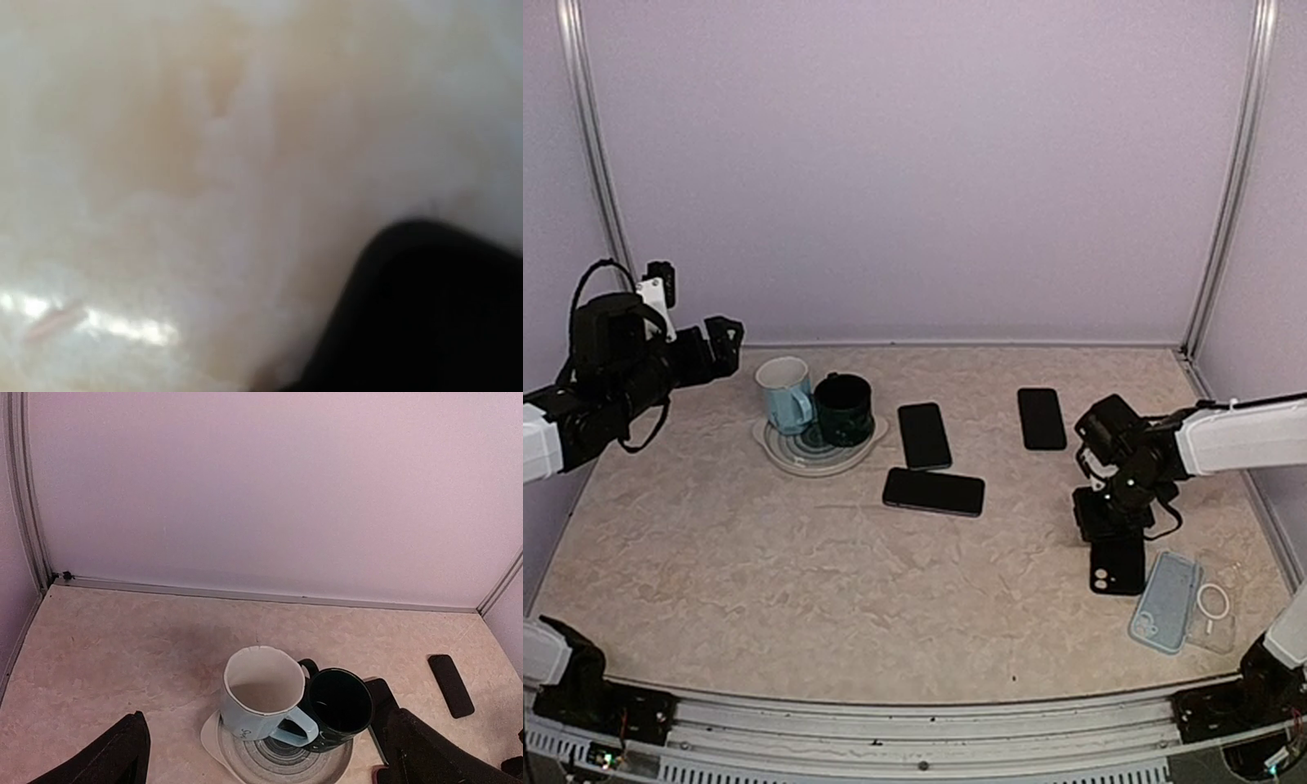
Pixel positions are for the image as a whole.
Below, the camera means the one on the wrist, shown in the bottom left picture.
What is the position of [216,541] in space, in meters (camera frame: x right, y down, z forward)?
(-0.079, -0.082, 0.488)

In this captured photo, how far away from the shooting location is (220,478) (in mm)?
412

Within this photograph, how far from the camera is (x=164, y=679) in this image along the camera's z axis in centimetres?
37.7

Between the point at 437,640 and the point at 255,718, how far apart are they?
52.1cm

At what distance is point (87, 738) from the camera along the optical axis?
28.1 centimetres

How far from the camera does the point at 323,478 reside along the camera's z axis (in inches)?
16.96

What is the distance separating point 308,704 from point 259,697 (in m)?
0.064

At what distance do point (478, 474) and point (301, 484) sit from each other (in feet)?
1.254

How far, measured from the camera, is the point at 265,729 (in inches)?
10.91

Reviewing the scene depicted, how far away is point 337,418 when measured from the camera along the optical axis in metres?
0.362

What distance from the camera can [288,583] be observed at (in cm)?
57.7

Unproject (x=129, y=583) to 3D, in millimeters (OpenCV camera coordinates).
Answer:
(-254, -10, 514)

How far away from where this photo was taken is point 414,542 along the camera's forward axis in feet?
1.776

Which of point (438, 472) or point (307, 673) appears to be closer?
point (307, 673)

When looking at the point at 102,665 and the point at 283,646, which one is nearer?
the point at 102,665

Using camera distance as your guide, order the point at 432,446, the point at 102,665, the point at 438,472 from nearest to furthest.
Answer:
1. the point at 102,665
2. the point at 432,446
3. the point at 438,472

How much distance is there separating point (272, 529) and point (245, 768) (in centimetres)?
36.9
